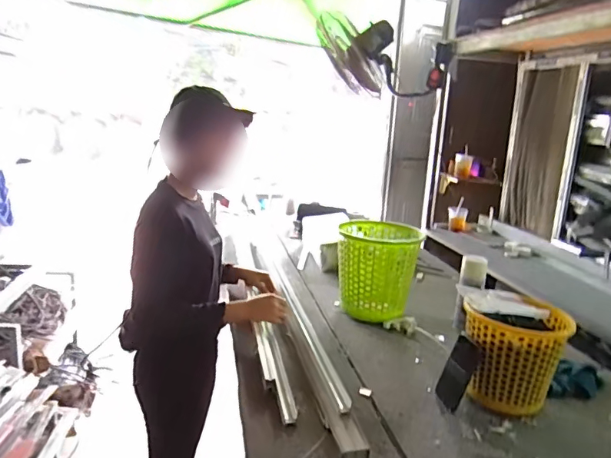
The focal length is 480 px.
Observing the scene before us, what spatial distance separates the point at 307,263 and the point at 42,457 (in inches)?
45.34

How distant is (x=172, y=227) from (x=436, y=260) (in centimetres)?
110.9

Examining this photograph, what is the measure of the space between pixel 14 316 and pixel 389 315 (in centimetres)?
175.9

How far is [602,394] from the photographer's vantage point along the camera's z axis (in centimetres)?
107.5

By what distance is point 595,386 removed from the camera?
1.076 meters

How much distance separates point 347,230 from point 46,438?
130.0cm

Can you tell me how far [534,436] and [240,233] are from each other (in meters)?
1.680

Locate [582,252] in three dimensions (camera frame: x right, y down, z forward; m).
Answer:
(1.492, 0.126, 2.577)

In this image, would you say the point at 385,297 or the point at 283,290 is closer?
the point at 385,297

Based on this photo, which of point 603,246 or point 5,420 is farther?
point 603,246

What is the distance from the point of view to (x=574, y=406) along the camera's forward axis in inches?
40.55

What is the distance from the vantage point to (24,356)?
6.977 feet

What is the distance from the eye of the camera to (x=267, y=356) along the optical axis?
1119mm

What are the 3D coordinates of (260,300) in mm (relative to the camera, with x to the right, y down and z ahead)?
(-122, 193, 1287)

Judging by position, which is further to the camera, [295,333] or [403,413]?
[295,333]

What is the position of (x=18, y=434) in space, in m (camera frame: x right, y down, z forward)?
(-0.960, 0.689, 1.605)

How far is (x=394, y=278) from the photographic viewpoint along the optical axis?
1.379 m

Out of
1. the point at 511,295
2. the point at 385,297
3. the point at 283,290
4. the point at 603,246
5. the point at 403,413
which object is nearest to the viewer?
the point at 403,413

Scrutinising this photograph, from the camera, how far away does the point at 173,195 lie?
1.271 metres

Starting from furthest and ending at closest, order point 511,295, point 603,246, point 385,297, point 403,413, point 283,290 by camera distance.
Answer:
point 603,246 → point 283,290 → point 385,297 → point 511,295 → point 403,413

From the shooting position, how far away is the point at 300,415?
0.938 m

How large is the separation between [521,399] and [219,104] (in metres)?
1.044

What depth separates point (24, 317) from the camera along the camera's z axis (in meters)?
2.225
